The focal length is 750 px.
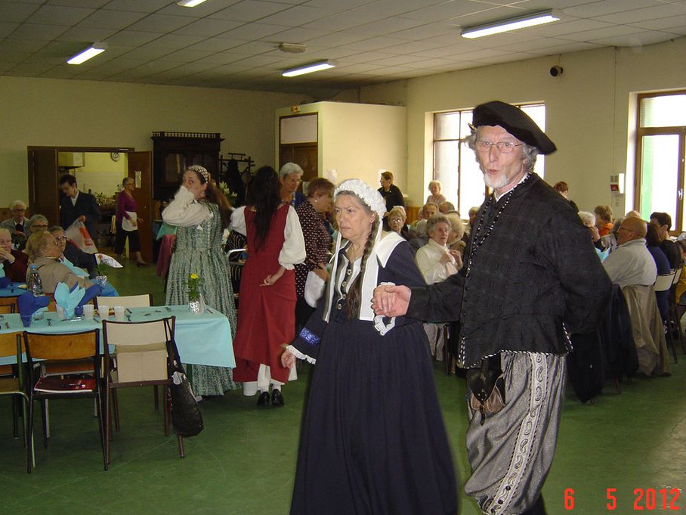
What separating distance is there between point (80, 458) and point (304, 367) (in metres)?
2.64

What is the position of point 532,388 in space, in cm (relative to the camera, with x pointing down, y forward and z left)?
(40, 229, -58)

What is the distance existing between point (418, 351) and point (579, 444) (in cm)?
197

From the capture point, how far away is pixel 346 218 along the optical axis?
3.16m

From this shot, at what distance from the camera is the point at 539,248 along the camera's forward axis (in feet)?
7.31

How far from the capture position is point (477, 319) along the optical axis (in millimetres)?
2320

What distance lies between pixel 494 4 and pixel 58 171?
34.1 feet

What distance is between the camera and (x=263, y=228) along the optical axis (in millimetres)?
5199

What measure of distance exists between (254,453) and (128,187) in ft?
35.5

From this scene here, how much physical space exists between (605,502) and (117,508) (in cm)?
241

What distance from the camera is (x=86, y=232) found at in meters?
9.39

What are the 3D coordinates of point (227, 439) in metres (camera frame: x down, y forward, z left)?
(1.14, 4.69, 0.73)

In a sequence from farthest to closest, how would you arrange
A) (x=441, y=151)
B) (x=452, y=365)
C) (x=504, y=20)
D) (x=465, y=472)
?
(x=441, y=151) > (x=504, y=20) > (x=452, y=365) > (x=465, y=472)

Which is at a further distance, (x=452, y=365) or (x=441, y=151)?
(x=441, y=151)

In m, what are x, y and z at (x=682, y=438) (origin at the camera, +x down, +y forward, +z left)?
(1.13, 4.64, -2.13)

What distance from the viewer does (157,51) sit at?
36.7 feet

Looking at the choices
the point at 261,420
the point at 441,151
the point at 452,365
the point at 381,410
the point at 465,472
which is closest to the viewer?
the point at 381,410

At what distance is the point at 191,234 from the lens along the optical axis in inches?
209

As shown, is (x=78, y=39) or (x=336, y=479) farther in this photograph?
(x=78, y=39)

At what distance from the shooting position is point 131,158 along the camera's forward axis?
14891 mm

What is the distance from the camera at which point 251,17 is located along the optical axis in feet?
28.4

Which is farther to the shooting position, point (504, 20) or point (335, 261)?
point (504, 20)

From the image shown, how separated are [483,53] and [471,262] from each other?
9.41 metres
